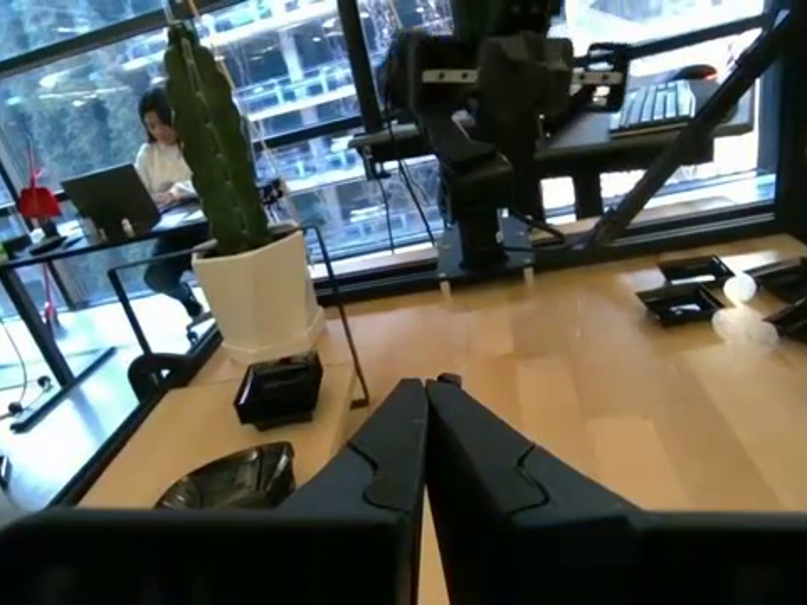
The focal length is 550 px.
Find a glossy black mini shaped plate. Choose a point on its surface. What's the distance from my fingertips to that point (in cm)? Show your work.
Where the fingertips would meet: at (427, 403), depth ≈ 11.0 cm
Glossy black mini shaped plate: at (680, 305), depth ≈ 54.8 cm
Ahead = object depth − fingertip depth = 54.8 − 11.0 = 43.8 cm
Right of the fingertips ≈ 29.7 cm
Down from the fingertips ≈ -2.2 cm
Straight-line distance = √(ahead² + right² + down²) = √(43.8² + 29.7² + (-2.2)²) = 53.0 cm
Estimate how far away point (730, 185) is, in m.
0.765
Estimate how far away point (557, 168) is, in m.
1.070
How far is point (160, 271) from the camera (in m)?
2.599
